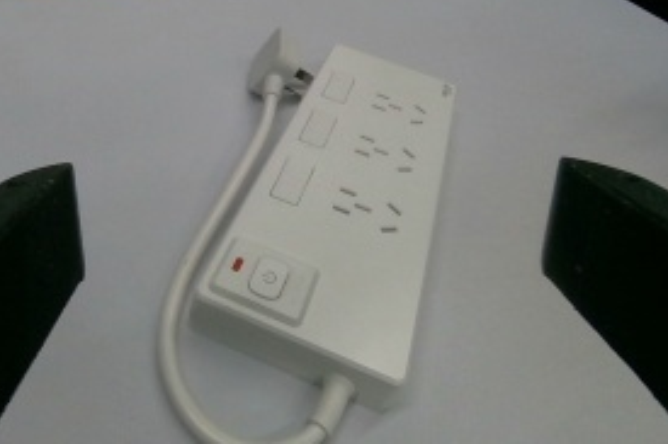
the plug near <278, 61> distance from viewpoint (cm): 31.6
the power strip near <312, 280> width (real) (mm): 85
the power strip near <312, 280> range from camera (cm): 21.4
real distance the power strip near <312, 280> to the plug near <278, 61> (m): 0.147
